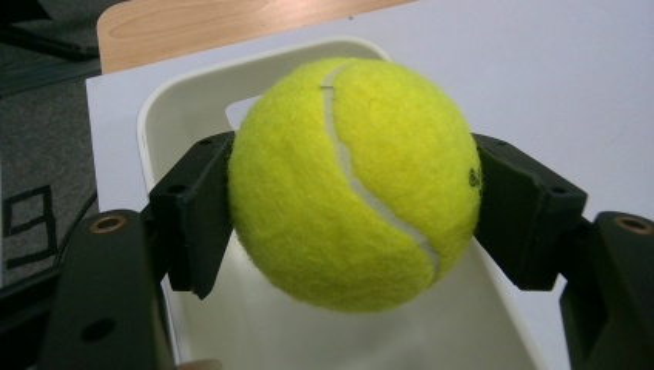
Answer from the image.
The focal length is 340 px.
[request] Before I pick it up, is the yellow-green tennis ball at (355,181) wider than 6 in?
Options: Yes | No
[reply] No
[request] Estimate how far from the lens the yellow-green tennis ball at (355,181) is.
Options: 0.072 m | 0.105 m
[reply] 0.072 m
